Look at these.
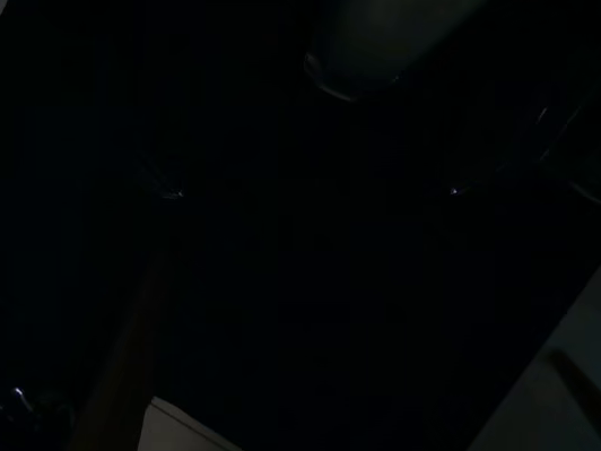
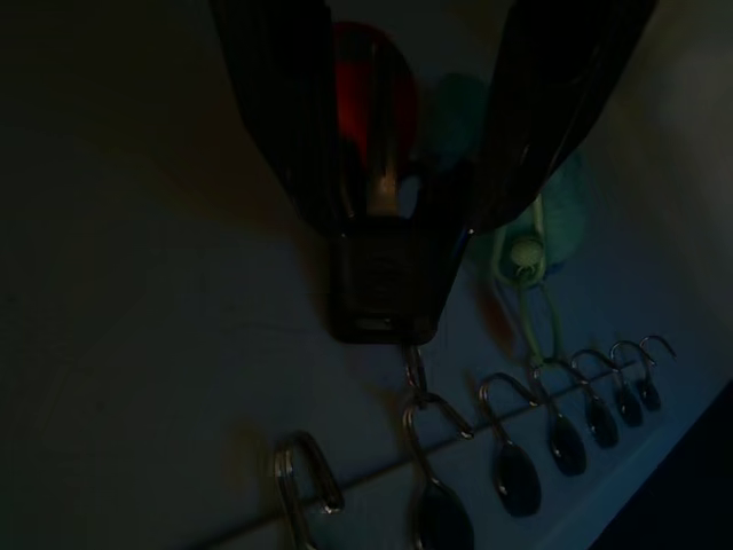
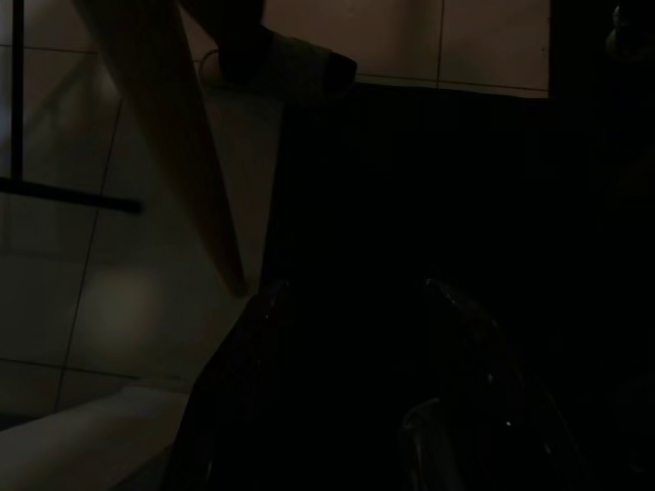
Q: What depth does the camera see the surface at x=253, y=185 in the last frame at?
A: The surface at x=253, y=185 in the last frame sits about 28.6 in away.
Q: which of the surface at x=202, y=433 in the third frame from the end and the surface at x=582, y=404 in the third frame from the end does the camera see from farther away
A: Looks like the surface at x=202, y=433 in the third frame from the end.
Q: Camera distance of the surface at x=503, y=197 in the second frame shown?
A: That's 3.4 in.
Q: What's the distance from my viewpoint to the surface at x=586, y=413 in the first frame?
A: Somewhere near 23.9 in.
